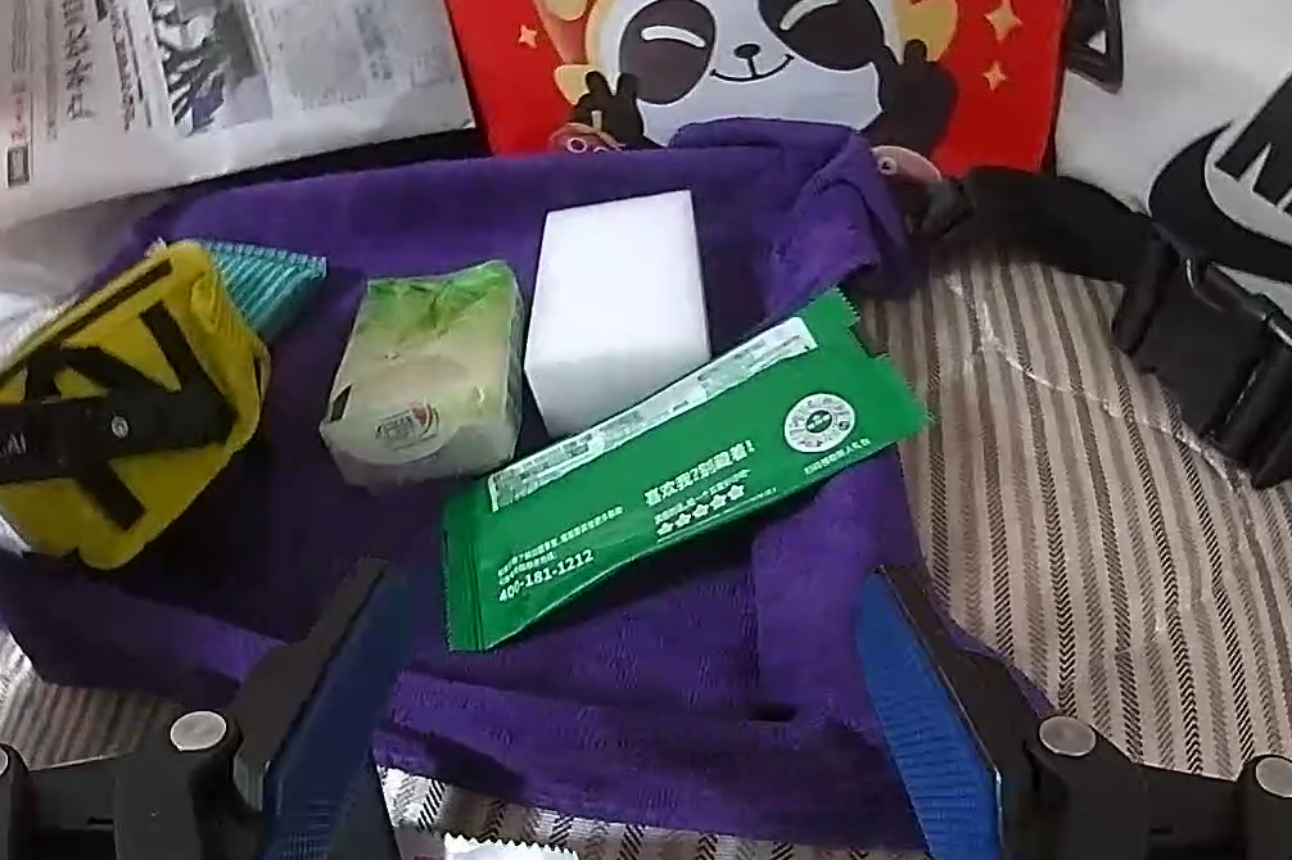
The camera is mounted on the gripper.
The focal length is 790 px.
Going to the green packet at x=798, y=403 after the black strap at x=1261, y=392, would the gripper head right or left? Left
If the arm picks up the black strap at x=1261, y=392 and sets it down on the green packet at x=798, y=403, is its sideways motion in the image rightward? No
